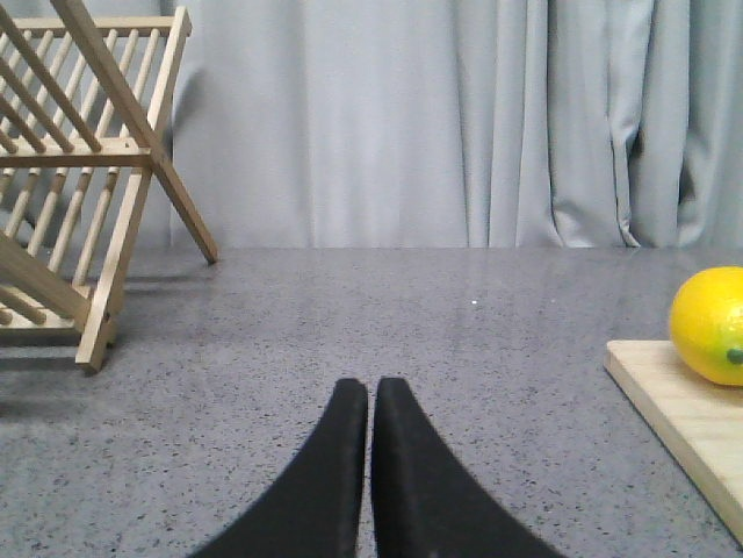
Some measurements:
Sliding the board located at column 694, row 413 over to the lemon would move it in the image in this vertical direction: up.
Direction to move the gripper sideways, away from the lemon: left.
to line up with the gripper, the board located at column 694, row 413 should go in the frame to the left.
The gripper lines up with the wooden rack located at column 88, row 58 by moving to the left.
